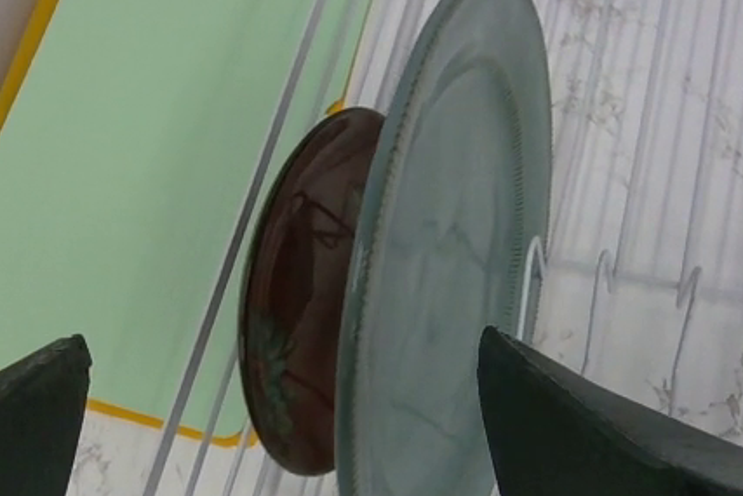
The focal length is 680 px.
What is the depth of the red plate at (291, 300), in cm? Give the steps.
Actual span ≈ 13.0 cm
Opposite edges: (275, 460), (324, 120)
Apparent span = √((324 - 275)² + (460 - 120)²) = 344 px
Depth = focal length × actual span / apparent span = 680 × 13.0 / 344 = 25.7 cm
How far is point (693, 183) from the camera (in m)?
0.359
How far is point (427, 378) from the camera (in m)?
0.237
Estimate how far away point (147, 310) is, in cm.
40.0
